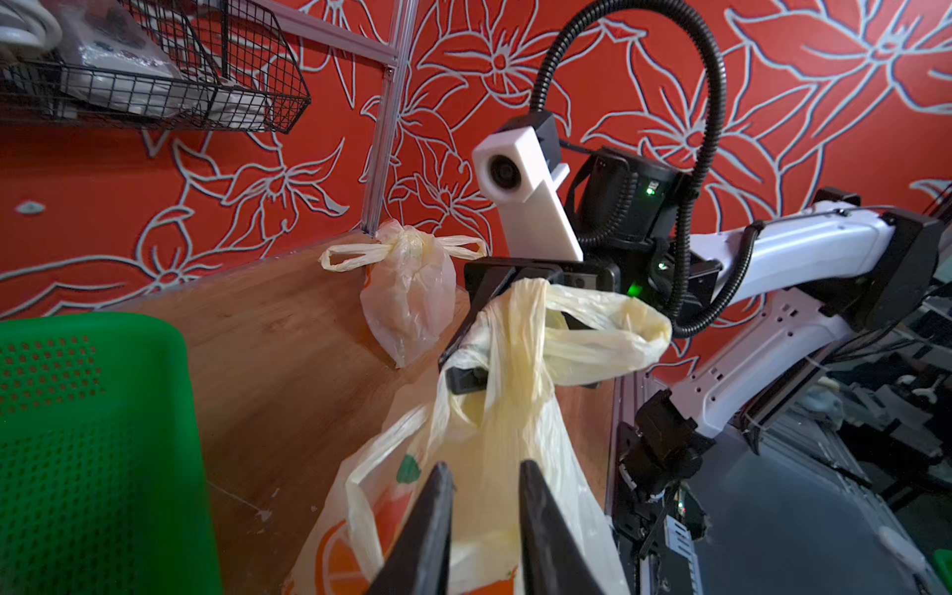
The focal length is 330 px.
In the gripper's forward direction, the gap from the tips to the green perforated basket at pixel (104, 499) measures 0.108 m.
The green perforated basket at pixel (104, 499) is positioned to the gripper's left.
